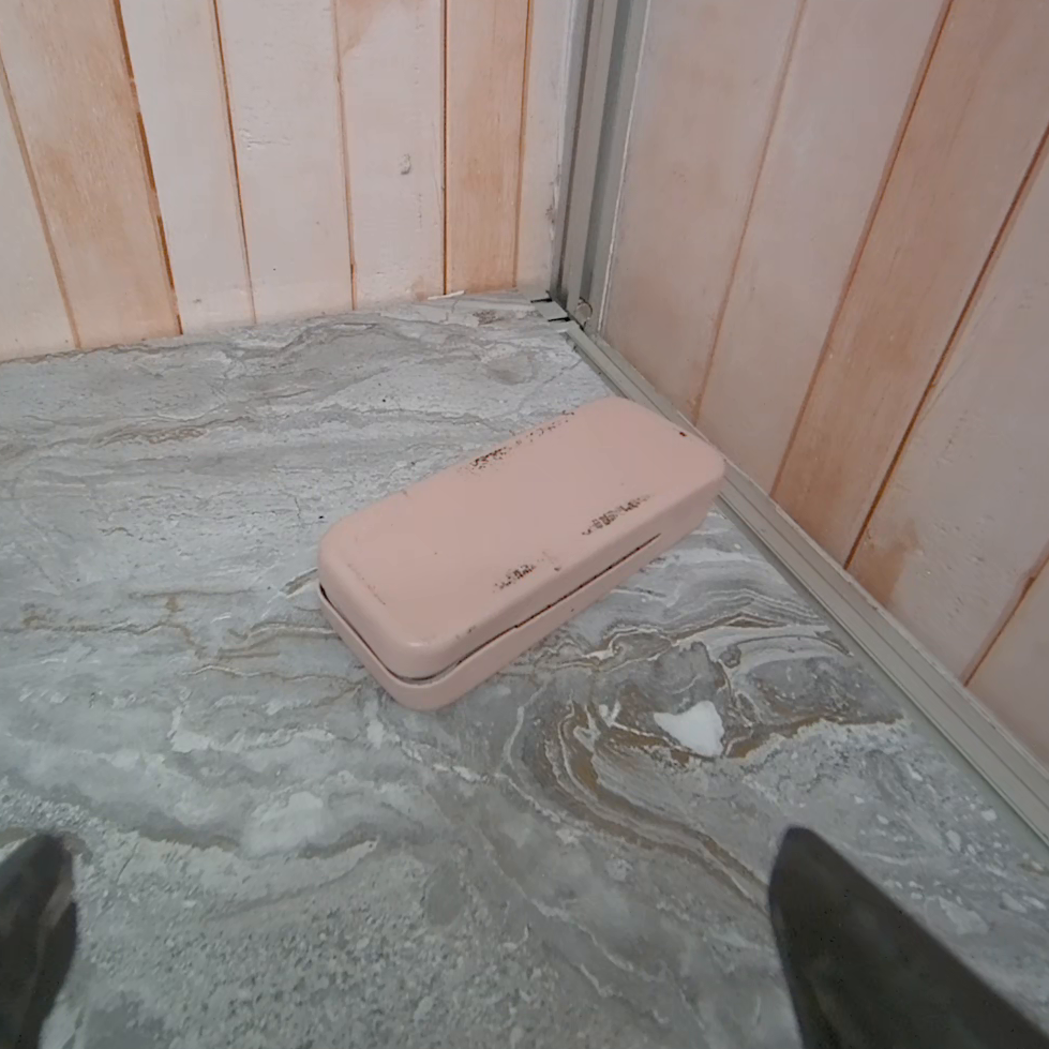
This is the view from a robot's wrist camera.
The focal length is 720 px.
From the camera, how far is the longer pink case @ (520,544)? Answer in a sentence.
The z-distance from the camera to the longer pink case @ (520,544) is 26.9 centimetres.
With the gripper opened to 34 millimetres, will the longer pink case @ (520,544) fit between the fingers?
No
